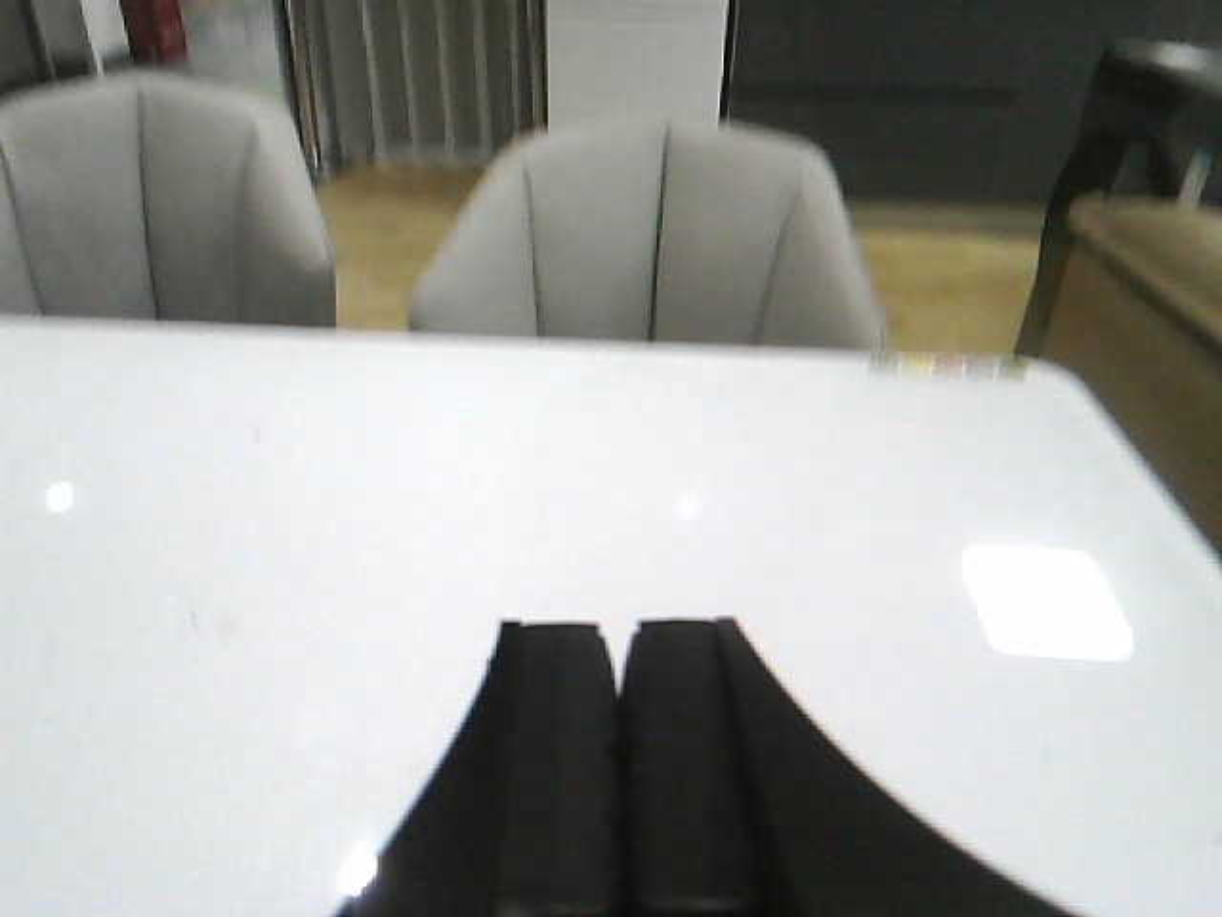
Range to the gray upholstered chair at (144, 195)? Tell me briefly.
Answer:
That's 113.9 centimeters.
